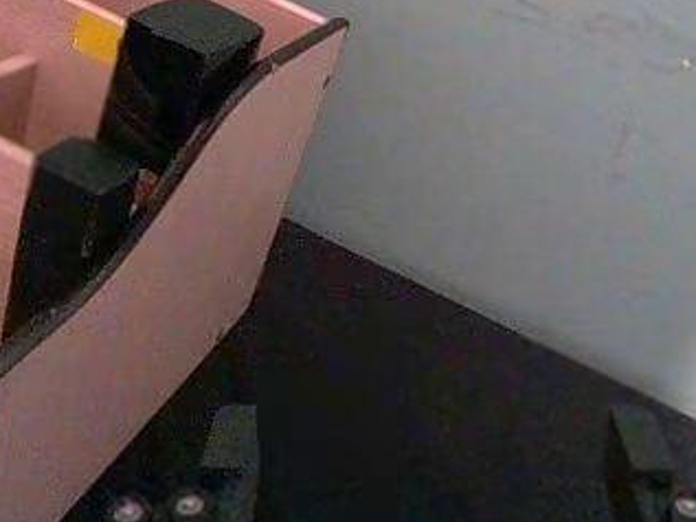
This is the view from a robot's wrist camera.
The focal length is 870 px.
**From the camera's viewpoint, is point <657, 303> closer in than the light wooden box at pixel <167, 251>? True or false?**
false

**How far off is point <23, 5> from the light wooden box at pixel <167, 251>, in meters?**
0.106 meters

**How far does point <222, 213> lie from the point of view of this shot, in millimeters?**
276 millimeters

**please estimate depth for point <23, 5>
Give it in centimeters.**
28.2 centimeters

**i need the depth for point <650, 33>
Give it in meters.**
0.364 meters

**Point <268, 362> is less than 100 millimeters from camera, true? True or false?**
false

